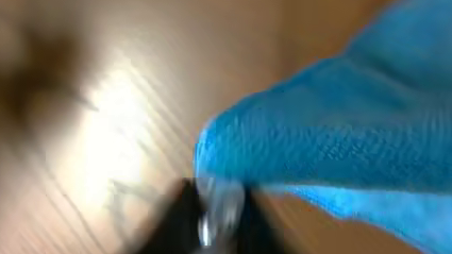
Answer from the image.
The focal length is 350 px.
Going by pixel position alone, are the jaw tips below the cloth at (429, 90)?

Yes.

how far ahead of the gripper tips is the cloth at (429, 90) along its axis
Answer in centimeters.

About 10.9 cm along the axis.

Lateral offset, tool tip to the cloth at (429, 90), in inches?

5.0 in to the right.

